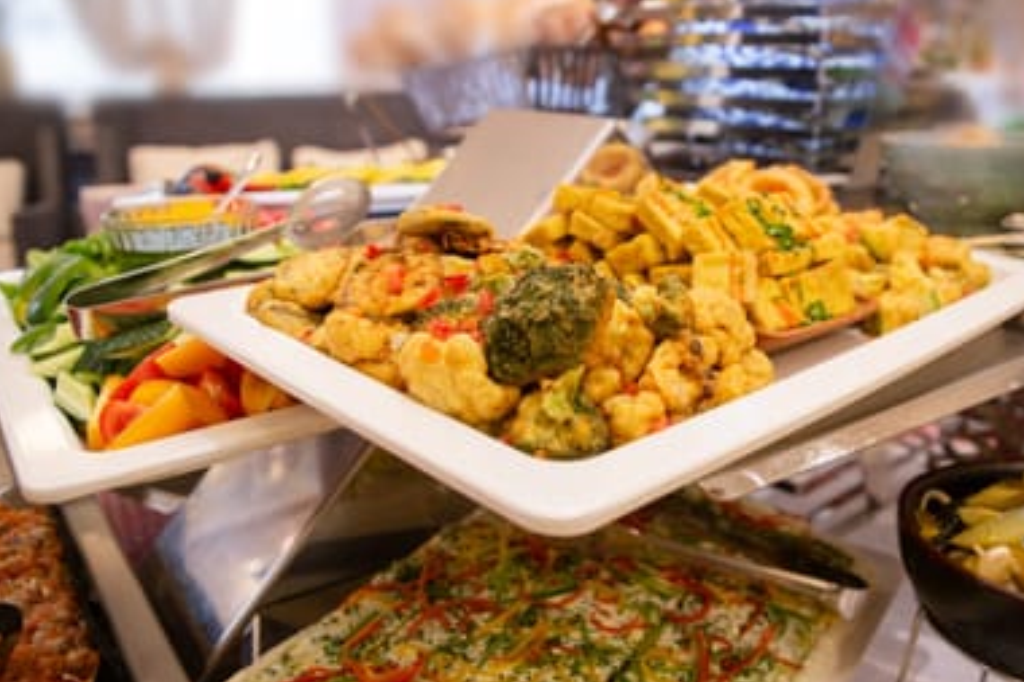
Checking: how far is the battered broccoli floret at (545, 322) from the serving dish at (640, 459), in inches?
4.1 inches
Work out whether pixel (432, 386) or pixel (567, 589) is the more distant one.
pixel (567, 589)
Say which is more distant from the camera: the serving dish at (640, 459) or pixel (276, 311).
pixel (276, 311)
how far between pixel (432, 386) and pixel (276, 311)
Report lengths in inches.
7.3 inches
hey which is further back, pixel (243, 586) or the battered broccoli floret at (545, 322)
pixel (243, 586)
